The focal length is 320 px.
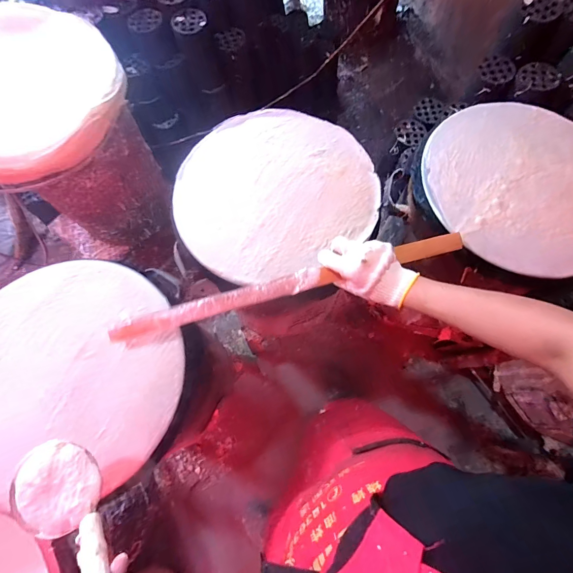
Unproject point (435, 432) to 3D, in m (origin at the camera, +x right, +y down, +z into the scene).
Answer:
(0.583, 0.571, 1.272)

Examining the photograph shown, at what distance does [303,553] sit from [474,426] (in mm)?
1135

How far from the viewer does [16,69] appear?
645mm

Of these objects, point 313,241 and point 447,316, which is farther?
point 313,241

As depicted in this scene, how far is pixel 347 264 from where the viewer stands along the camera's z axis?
482 mm

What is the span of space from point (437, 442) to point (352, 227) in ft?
3.612

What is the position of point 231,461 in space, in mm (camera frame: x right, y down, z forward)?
(-205, 646, 1200)

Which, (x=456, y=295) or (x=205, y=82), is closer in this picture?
(x=456, y=295)

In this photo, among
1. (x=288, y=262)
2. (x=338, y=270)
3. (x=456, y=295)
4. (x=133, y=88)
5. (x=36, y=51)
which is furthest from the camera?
(x=133, y=88)

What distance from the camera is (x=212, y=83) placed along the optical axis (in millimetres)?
1077

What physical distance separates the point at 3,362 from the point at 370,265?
23.44 inches

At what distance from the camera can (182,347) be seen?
1.713 ft

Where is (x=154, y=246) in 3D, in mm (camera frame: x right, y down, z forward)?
(-590, -177, 1455)

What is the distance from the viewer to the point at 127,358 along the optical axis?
51.0 cm

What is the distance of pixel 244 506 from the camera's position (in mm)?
1166

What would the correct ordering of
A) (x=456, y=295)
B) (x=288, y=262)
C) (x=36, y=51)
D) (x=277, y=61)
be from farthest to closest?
(x=277, y=61)
(x=36, y=51)
(x=288, y=262)
(x=456, y=295)

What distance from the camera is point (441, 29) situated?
1.645 metres

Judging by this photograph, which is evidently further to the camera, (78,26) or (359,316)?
(359,316)

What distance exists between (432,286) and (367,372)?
100.0 centimetres

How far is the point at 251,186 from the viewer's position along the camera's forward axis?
1.985 ft

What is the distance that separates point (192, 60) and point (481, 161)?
0.919 m

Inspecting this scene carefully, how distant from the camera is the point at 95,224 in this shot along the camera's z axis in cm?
86.1

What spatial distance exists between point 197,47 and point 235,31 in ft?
0.424
